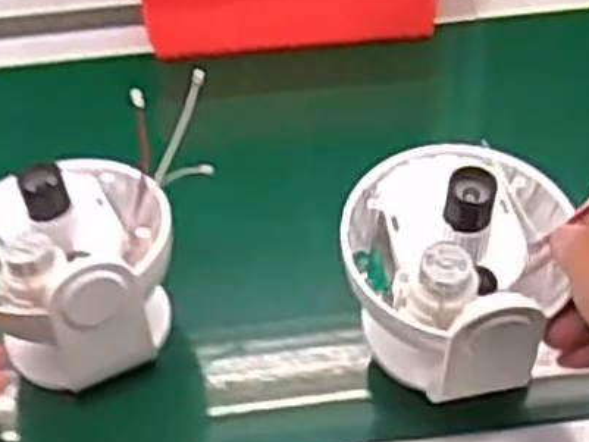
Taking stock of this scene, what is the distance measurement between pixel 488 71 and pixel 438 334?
48.3 cm

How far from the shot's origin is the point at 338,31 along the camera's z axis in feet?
2.548

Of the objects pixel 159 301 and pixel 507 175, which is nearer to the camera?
pixel 507 175

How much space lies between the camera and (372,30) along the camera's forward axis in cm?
77.4

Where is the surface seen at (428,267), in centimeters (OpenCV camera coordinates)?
(6.0, 2.1, 45.9)

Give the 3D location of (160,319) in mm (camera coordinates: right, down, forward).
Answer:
(-74, 55, 576)

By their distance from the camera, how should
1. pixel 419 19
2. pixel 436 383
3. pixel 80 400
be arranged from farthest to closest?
pixel 419 19 → pixel 80 400 → pixel 436 383

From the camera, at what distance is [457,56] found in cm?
88.9

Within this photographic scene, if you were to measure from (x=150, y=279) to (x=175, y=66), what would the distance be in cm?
31.1

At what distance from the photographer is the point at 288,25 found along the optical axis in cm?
77.7

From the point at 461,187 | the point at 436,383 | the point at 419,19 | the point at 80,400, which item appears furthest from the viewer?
the point at 419,19

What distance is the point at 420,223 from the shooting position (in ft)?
1.675

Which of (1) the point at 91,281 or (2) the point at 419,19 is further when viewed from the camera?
(2) the point at 419,19

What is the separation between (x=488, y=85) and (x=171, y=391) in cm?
45.9

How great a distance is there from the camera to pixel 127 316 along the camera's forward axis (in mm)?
531

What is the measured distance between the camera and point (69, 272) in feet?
1.668

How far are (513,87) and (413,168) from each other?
41.7 centimetres

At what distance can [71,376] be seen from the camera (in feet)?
1.790

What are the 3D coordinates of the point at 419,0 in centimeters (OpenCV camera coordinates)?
(9.3, -16.3, 76.2)

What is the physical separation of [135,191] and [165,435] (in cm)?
13.8

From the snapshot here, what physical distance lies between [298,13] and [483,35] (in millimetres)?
195

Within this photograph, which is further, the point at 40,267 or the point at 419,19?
the point at 419,19

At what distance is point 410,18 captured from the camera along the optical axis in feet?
2.519
